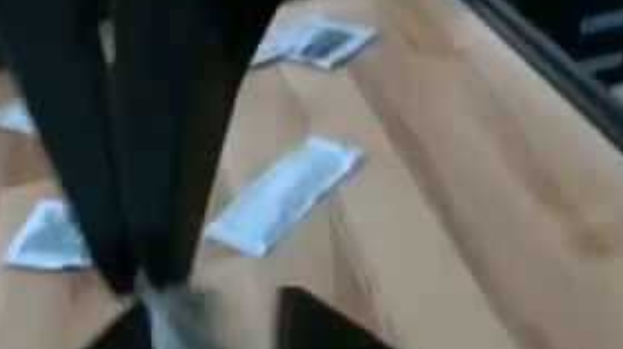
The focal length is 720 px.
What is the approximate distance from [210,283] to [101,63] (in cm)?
26.0

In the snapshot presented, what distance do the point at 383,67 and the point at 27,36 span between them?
40.7 centimetres

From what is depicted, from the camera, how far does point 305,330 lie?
3.54 inches

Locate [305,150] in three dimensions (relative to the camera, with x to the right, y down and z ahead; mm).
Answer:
(-5, -13, 411)

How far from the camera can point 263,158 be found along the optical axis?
40.8cm

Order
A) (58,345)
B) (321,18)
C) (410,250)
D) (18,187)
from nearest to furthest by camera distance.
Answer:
1. (58,345)
2. (410,250)
3. (18,187)
4. (321,18)

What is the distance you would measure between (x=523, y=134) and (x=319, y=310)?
324 millimetres

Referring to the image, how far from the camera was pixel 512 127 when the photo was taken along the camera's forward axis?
0.406m

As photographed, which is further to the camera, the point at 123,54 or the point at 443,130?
the point at 443,130

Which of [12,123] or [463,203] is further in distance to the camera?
[12,123]

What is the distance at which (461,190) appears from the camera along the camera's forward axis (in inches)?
14.54

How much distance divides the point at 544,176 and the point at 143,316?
0.313 metres

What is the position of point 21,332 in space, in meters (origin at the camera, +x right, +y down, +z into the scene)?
(-0.135, 0.074, 0.316)

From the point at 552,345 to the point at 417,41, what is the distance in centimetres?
25.7

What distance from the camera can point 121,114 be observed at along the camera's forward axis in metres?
0.075

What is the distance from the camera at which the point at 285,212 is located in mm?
369

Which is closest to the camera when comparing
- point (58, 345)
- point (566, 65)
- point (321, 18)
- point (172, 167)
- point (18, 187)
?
point (172, 167)

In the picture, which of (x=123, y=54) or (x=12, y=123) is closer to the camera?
(x=123, y=54)

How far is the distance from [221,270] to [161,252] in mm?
269

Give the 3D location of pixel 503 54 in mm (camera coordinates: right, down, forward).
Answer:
(114, -72, 470)

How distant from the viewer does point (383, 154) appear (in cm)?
40.0

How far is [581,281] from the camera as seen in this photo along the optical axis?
1.038 feet

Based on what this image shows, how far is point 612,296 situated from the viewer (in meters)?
0.309
